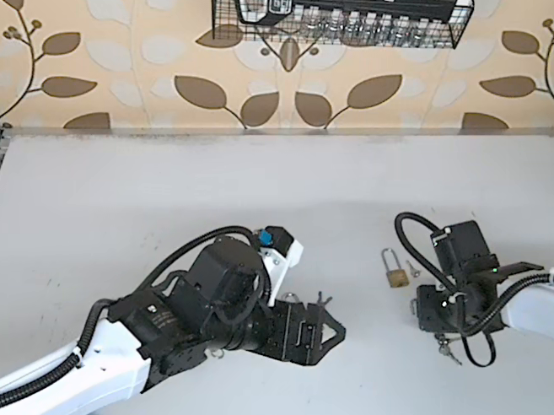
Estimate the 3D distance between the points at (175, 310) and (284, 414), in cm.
36.0
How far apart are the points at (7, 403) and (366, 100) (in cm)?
91.7
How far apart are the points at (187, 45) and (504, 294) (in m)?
0.70
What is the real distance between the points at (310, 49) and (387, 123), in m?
0.24
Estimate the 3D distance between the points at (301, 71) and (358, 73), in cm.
10.7
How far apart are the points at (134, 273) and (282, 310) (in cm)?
17.2
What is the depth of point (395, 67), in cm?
115.6
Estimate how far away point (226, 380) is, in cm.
93.6
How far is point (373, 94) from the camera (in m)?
1.20
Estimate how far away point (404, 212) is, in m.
0.86
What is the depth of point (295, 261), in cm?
73.4
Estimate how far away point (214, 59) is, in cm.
113.3
